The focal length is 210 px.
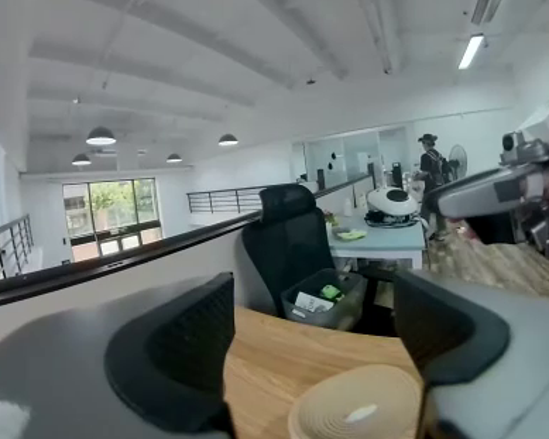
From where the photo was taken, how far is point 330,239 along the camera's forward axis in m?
1.385

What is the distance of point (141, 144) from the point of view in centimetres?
625.2

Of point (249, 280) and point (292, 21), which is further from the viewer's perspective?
point (292, 21)

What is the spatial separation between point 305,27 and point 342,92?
2.346 m

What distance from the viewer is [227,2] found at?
2.081 meters

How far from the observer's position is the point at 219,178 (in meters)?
7.453

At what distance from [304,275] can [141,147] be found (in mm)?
7244

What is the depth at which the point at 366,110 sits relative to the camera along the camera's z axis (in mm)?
4465

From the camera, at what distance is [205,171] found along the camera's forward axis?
7.829 meters

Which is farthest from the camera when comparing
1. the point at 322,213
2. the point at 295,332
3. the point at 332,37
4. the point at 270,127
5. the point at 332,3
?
the point at 270,127

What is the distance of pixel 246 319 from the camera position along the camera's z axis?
74.7 cm

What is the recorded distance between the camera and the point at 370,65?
384.1 cm

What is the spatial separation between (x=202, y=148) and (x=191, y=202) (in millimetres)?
2102

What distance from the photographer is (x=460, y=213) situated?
0.145 metres

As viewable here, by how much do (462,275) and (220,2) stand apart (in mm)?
4646

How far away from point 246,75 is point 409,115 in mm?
4083

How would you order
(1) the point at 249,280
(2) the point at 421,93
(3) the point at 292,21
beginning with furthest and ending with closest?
(2) the point at 421,93, (3) the point at 292,21, (1) the point at 249,280

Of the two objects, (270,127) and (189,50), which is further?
(270,127)

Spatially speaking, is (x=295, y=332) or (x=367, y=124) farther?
(x=367, y=124)

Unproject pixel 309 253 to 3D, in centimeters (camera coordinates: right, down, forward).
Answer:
(18.8, 18.9, 117.1)

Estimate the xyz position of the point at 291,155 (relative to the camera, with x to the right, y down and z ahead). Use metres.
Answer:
(0.446, -1.787, 5.824)

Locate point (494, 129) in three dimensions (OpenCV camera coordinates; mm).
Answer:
(4819, -1793, 2852)

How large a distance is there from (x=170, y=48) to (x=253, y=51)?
1.616 metres
